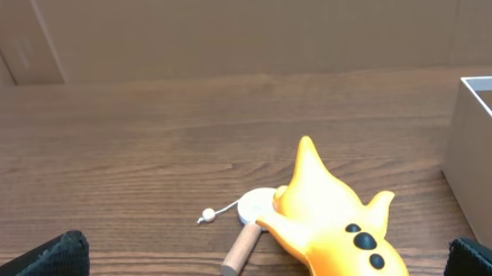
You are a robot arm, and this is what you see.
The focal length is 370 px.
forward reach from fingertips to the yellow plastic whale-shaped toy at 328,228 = 5 in
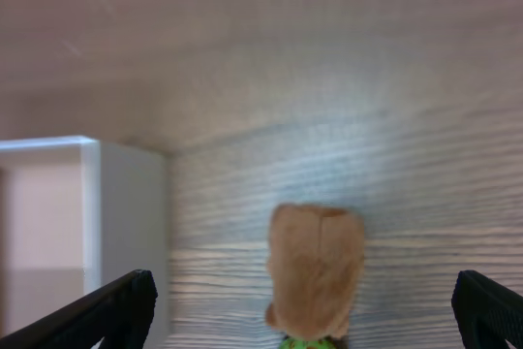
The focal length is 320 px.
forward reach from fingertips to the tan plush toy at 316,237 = 5 in
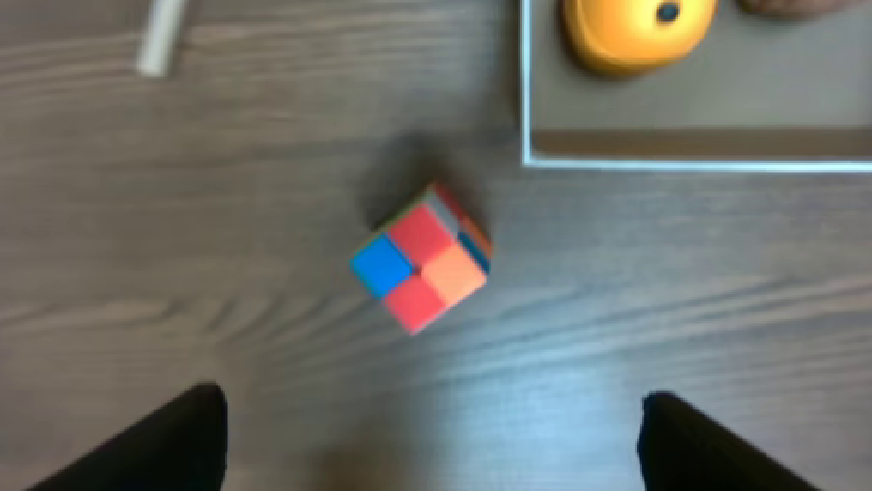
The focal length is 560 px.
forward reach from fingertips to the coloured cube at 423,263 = 6 in
